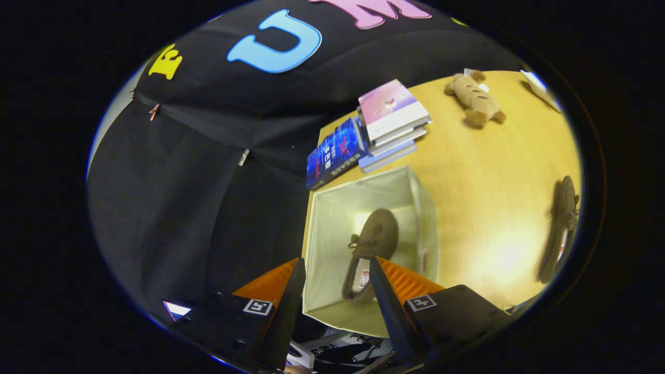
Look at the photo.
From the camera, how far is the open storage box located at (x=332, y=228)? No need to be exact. 0.34 meters
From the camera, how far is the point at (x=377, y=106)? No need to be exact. 0.42 meters
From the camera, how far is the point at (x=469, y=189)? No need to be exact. 0.28 meters
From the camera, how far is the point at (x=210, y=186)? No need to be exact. 0.72 meters
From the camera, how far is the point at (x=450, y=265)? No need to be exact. 0.25 meters
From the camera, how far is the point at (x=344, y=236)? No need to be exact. 0.37 meters
